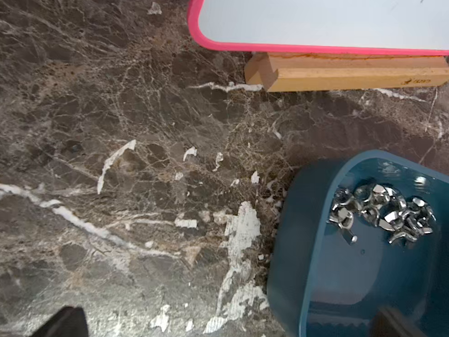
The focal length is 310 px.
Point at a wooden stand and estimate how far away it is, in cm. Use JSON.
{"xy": [281, 71], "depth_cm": 19.7}
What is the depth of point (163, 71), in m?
0.226
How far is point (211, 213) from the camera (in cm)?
24.5
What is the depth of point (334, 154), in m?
0.297
